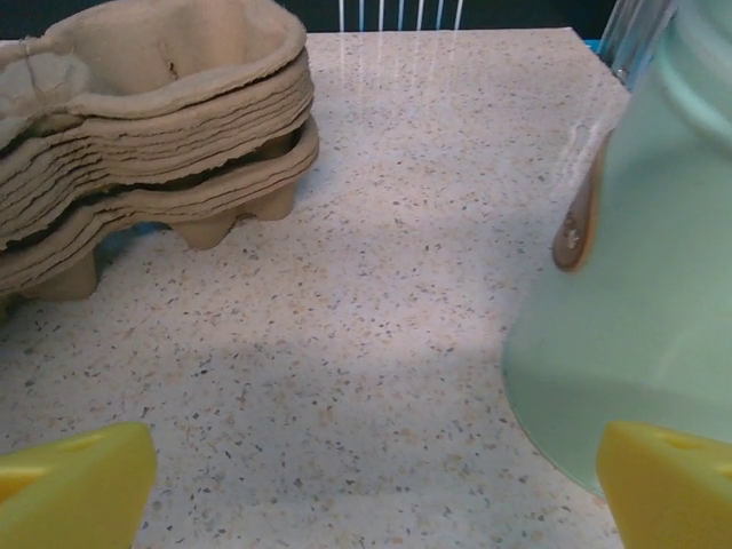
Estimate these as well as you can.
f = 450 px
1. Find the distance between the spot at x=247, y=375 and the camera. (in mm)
around 198mm
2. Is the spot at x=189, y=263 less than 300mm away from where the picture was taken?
yes
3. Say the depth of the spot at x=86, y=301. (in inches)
around 8.7in
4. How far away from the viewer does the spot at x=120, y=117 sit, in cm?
around 16.1cm
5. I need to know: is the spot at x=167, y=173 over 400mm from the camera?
no
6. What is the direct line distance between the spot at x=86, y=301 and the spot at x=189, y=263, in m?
around 0.052m
